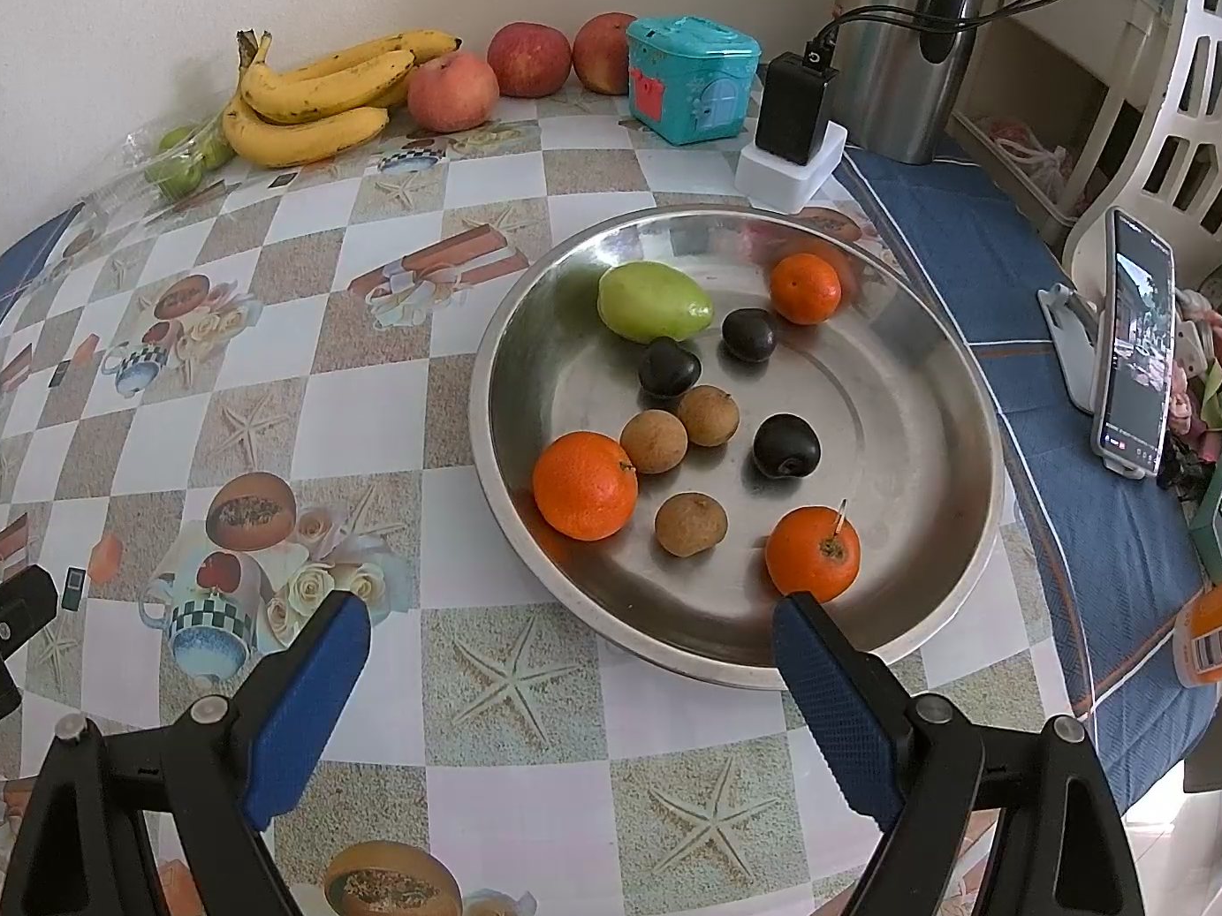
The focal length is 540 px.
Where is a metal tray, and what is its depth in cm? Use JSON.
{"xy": [895, 402], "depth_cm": 23.3}
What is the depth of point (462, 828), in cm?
15.7
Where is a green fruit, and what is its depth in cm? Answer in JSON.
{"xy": [645, 298], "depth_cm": 23.1}
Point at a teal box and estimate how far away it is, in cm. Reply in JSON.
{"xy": [689, 67], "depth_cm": 29.0}
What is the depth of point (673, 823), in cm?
15.5
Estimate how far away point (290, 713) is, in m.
0.072
